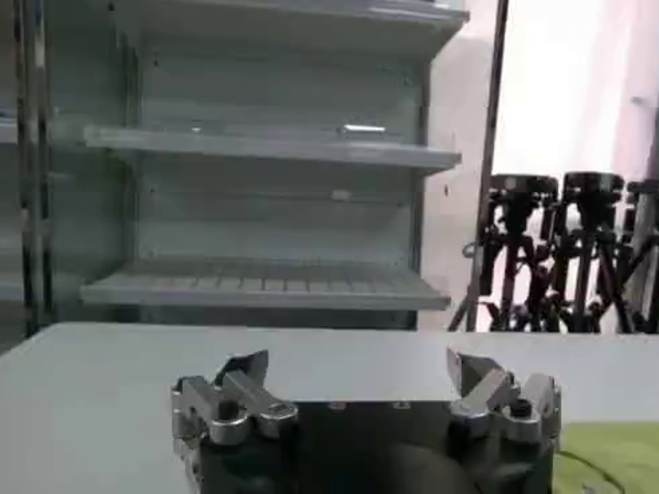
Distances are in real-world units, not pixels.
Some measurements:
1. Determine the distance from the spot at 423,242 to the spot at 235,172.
0.65 m
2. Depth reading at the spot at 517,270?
1.28 m
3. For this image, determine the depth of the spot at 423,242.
1.48 m
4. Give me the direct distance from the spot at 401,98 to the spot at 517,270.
0.65 m
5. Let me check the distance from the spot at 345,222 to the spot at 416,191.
0.26 m
